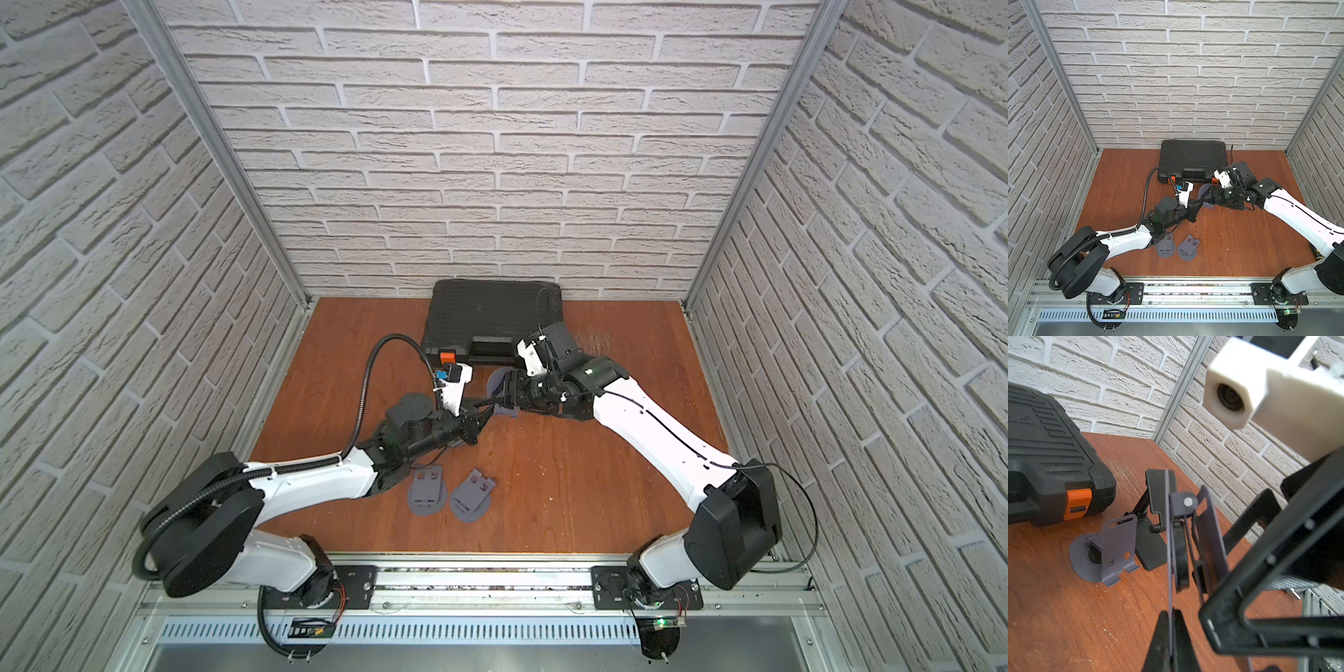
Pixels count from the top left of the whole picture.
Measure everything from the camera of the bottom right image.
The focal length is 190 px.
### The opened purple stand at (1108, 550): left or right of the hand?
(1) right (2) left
2

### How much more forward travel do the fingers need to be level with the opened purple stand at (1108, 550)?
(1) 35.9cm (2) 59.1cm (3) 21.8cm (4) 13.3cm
4

